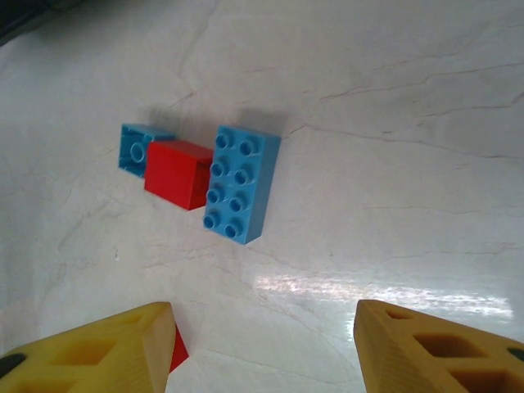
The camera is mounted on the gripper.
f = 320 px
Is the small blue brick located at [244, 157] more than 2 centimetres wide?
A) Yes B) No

A

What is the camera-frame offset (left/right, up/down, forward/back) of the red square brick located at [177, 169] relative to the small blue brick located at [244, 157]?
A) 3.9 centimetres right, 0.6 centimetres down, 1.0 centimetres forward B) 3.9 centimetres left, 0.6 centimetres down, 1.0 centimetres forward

B

